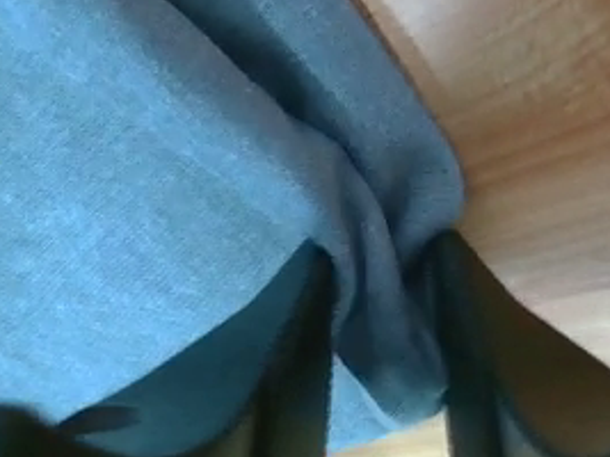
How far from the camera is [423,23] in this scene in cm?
12.3

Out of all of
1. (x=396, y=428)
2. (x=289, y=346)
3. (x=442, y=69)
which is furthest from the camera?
(x=396, y=428)

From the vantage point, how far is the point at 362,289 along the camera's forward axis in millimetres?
140

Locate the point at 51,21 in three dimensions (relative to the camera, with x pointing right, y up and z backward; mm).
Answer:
(-37, 30, -130)

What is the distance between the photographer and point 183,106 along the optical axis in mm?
132

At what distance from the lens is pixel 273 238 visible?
0.481ft

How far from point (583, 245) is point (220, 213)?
5.9 cm

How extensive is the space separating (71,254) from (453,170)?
0.253ft

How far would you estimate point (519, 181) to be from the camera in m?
0.132

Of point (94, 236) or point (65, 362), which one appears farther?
point (65, 362)

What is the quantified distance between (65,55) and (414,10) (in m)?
0.054

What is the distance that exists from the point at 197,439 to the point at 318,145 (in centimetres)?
6.9

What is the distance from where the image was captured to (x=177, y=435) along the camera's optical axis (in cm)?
7.6

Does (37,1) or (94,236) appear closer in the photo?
(37,1)

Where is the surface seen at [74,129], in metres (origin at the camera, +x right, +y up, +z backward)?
(-0.038, 0.017, -0.151)

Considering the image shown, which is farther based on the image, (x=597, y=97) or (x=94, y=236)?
(x=94, y=236)

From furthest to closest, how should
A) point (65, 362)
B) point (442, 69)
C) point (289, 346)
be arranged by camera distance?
point (65, 362)
point (442, 69)
point (289, 346)

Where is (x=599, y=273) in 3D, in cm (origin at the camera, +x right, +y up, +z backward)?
(4.6, -0.7, -13.6)

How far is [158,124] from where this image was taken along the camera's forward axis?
13.9 cm

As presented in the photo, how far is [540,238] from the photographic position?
0.451 ft

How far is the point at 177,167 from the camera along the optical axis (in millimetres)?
146

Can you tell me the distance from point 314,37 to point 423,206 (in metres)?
0.031
